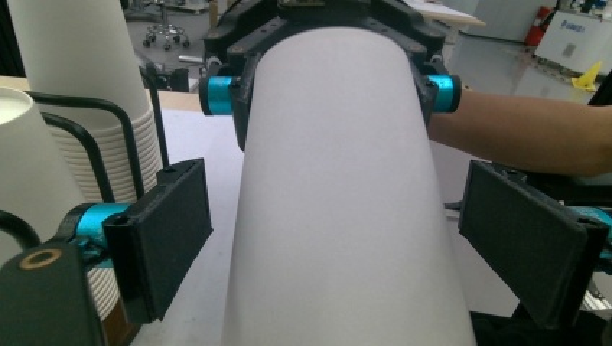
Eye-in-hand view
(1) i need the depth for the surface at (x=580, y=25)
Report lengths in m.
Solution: 3.691
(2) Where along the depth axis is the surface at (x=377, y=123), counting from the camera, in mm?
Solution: 88
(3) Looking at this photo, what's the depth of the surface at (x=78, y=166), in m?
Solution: 0.207
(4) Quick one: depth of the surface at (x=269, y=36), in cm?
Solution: 14.8
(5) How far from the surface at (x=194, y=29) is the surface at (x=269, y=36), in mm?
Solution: 3498
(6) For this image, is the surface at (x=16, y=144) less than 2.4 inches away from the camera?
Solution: no
